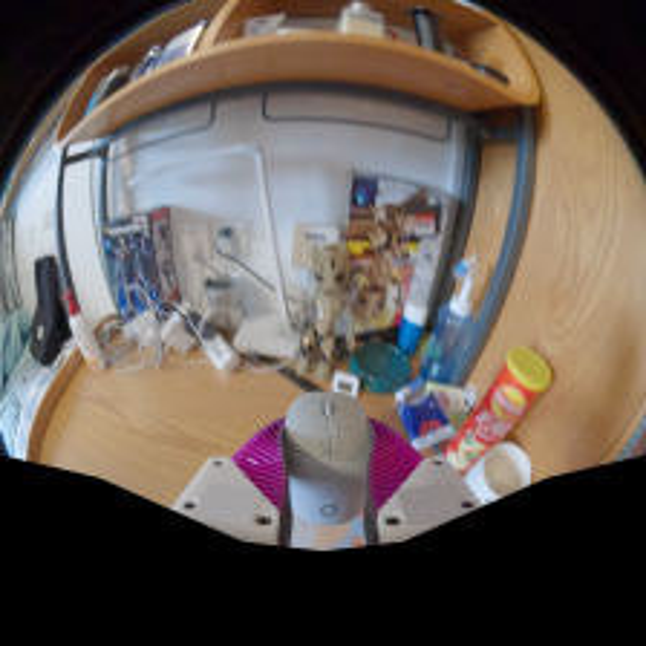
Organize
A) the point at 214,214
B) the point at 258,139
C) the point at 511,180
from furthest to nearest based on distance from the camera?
the point at 214,214
the point at 258,139
the point at 511,180

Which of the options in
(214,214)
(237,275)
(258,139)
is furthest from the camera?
(237,275)

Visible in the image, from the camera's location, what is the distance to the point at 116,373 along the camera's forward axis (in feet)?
1.340

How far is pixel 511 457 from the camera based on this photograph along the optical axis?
0.813 feet

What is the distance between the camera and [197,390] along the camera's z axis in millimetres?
417

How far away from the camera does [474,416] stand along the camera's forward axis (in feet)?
0.905

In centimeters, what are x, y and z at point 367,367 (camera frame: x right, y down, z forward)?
(8.5, 8.7, 47.5)

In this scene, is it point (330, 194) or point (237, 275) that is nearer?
point (330, 194)

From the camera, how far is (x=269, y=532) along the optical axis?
5.4cm

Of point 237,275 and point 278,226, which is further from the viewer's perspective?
point 237,275

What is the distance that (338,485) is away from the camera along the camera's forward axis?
118 millimetres

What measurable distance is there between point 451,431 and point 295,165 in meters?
0.560

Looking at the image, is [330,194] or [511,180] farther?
[330,194]

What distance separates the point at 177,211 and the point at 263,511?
1.989 feet

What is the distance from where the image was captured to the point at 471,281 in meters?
0.363

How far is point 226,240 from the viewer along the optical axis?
50.3 cm

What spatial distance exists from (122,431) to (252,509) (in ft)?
1.414

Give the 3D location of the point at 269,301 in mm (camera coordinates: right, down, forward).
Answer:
(-129, -50, 596)

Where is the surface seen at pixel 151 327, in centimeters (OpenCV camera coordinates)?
(-39.7, 1.2, 48.3)

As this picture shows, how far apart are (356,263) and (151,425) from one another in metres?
0.483

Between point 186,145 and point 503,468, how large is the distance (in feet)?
2.803

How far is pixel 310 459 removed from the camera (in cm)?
11.5

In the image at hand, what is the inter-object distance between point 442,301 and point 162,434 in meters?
0.620
